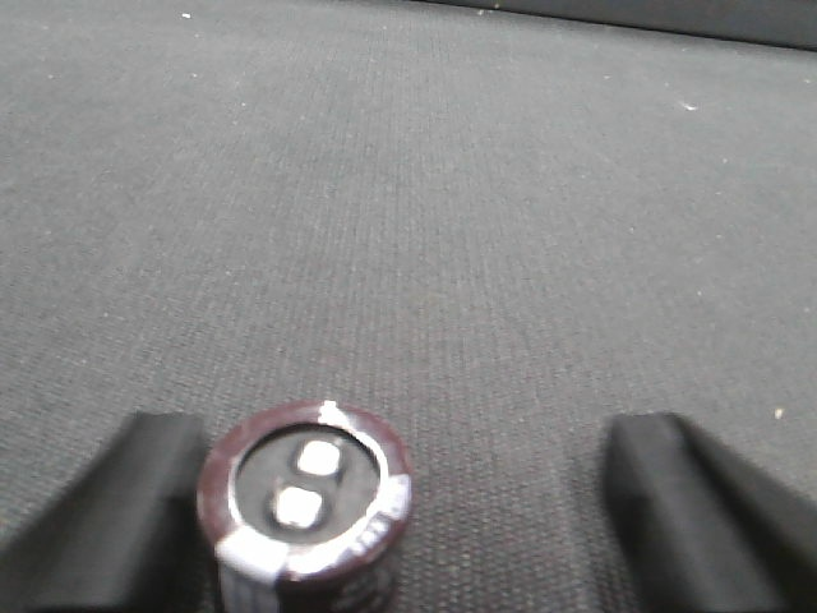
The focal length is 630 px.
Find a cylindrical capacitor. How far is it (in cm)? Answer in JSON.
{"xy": [304, 485], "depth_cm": 8.3}
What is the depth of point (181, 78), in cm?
28.1
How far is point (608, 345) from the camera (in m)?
0.179
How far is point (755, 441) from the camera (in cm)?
15.8
